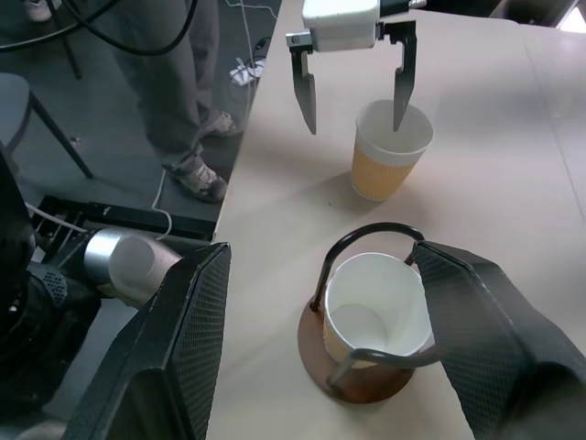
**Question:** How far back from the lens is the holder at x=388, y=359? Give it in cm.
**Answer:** 19.6 centimeters.

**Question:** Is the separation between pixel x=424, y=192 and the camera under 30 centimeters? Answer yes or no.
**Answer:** No.

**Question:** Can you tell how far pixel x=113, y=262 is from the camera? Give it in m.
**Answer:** 0.397 meters.

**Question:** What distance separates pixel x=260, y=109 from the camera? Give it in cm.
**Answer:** 45.6 centimeters.

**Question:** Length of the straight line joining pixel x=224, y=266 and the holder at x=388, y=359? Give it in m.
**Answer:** 0.138 meters.

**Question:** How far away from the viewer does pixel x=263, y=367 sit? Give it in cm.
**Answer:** 30.2 centimeters.

